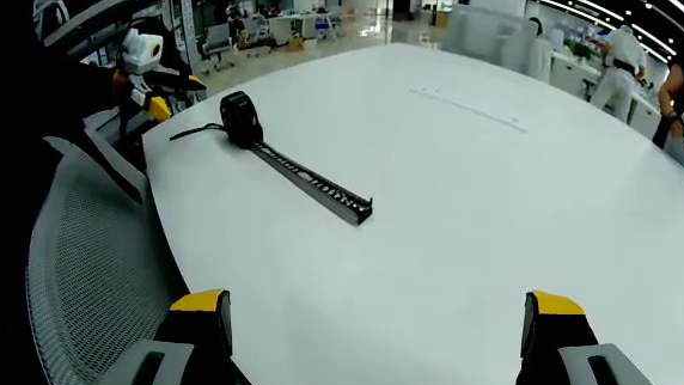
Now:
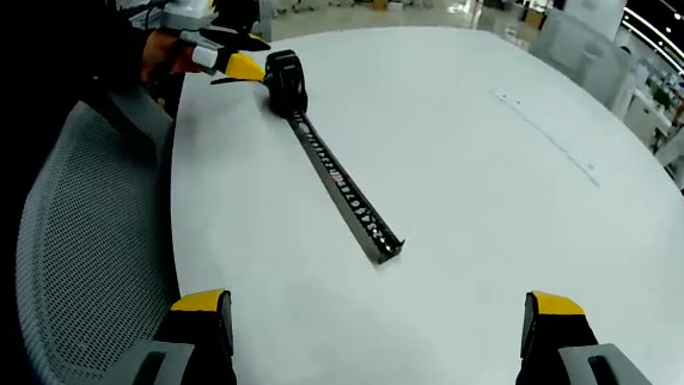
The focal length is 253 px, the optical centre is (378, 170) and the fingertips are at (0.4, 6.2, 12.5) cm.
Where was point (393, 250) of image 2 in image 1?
[366, 211]
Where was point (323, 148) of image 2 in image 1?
[286, 160]
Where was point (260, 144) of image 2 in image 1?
[231, 172]
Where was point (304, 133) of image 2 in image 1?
[267, 154]
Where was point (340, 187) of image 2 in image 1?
[310, 182]
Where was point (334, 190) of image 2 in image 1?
[307, 187]
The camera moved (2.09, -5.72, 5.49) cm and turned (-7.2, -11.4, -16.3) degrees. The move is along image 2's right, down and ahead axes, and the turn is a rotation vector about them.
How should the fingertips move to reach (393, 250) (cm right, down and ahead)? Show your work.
In image 1: (366, 211)
Lens distortion: small
Without the rotation = (366, 211) rotated by (7.2, 11.4, 16.3) degrees = (409, 181)
Disparity in y = 181 − 250 = -69 px
Pixels from centre = 181 − 170 = 11 px
Depth = (focal length × move down − pixels from centre × move ahead) ÷ disparity = (253 × (-5.72) − 11 × 5.49) ÷ (-69) = (-1447.16 − 60.39) ÷ (-69) = -1507.55 ÷ (-69) = 21.8 cm
Right of the camera ≈ 1.3 cm
Down from the camera ≈ 7.2 cm
Offset = (right, down, depth) − fingertips = (1.3, 7.2, 21.8) − (0.4, 6.2, 12.5) = (0.9, 1.0, 9.3) cm
Between the fingers? no
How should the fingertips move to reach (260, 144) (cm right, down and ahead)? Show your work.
In image 1: (231, 172)
Lens distortion: too large to triangulate
Depth by eye ≈ 30.9 cm
Right of the camera ≈ -15.8 cm
Down from the camera ≈ -3.5 cm
Offset = (right, down, depth) − fingertips = (-15.8, -3.5, 30.9) − (0.4, 6.2, 12.5) = (-16.2, -9.7, 18.4) cm
Between the fingers? no
